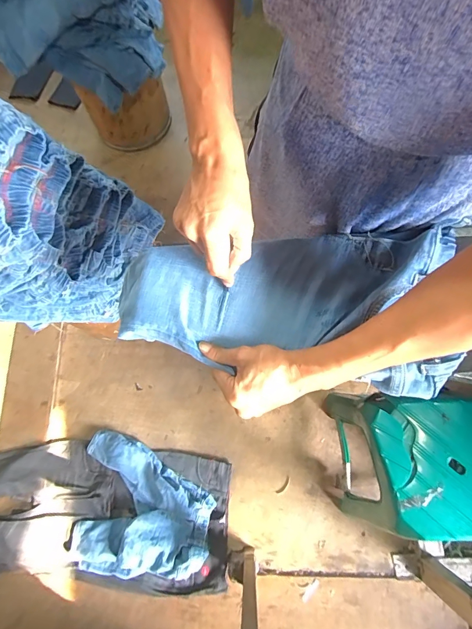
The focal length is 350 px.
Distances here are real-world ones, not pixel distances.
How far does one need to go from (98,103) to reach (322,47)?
1602mm

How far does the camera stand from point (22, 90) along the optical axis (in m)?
2.040

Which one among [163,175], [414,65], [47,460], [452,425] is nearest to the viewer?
[414,65]

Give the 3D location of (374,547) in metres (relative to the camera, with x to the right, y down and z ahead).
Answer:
(0.432, 0.731, 1.083)

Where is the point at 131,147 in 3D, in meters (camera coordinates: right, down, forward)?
(-0.543, -0.861, 1.790)

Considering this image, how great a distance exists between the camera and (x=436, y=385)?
0.378 meters

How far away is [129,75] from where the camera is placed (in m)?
1.309

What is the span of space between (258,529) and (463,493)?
684mm

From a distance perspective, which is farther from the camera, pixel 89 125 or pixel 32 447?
pixel 89 125

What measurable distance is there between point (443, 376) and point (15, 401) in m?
1.474

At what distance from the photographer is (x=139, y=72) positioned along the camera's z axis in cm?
131.8

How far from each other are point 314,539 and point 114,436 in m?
0.759

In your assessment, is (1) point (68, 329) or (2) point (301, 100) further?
(1) point (68, 329)

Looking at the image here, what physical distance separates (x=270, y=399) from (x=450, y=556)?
1.054 m

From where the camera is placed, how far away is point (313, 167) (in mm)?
396

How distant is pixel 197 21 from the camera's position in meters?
0.324

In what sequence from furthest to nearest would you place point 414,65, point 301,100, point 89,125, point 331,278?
point 89,125, point 331,278, point 301,100, point 414,65

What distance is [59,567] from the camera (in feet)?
3.743

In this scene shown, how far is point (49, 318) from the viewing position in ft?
2.766

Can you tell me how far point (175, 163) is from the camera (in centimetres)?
164.1

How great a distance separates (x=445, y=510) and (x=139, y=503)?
2.995 ft

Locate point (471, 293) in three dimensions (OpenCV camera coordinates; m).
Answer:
(0.190, -0.017, 0.280)
